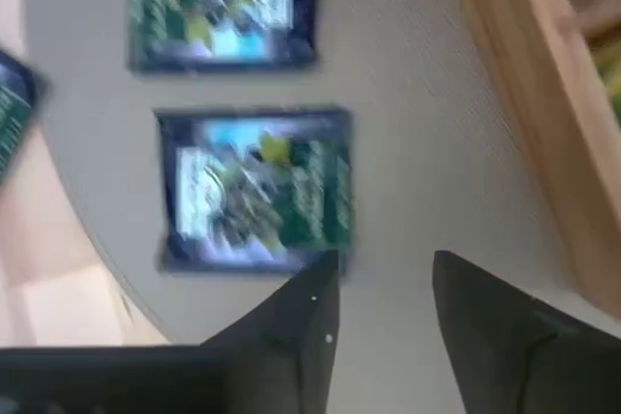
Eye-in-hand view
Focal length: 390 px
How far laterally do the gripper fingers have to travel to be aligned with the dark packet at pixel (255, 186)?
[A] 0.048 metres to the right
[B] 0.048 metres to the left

[B]

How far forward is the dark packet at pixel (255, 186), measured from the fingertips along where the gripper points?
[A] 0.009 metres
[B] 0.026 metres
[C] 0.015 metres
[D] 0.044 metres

[D]

